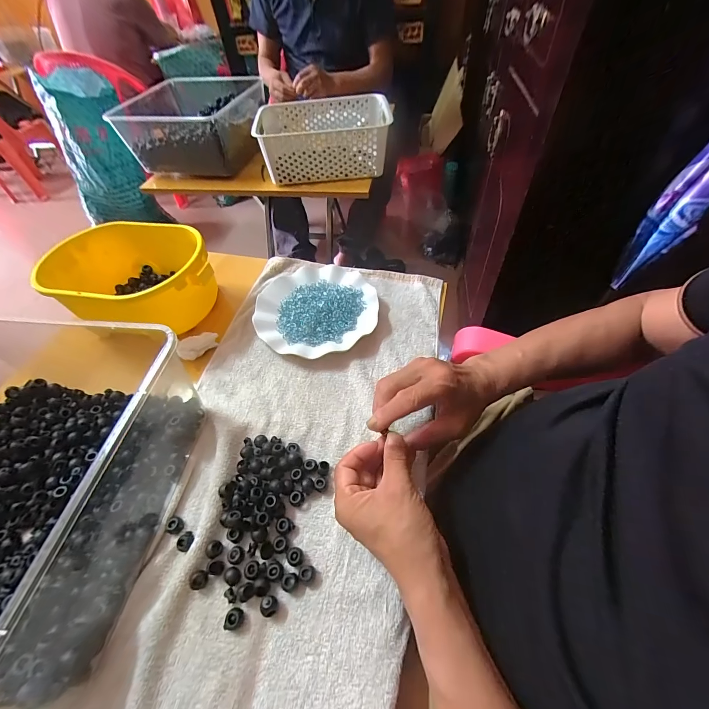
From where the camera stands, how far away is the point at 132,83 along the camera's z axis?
1339 millimetres

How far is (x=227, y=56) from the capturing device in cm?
147.4

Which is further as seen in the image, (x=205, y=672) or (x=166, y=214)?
(x=166, y=214)

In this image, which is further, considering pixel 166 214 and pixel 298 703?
pixel 166 214

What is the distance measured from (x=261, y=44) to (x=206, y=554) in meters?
1.57

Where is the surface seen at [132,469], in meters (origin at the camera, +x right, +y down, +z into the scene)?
(-0.247, 0.128, 0.358)

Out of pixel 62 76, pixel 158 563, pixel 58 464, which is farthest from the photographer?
pixel 62 76

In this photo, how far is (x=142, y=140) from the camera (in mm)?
788

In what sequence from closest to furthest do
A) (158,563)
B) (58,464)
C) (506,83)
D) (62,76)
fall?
(158,563) < (58,464) < (506,83) < (62,76)

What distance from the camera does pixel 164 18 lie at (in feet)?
6.27

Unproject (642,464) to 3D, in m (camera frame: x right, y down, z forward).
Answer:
(0.185, 0.071, 0.208)

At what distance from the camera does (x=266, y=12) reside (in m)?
1.06

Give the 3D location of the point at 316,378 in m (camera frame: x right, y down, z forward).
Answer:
(-0.051, 0.032, 0.434)

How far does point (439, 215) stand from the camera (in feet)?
4.63

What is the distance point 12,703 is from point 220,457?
209mm

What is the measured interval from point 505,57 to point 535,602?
1143 mm

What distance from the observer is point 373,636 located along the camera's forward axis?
275mm

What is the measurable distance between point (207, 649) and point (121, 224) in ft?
1.86

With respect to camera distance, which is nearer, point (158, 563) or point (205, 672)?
point (205, 672)

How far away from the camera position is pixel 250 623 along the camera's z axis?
286mm

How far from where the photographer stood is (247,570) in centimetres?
30.5

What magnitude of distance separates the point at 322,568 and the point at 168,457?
20.3cm

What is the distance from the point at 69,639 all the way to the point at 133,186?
153.2 cm
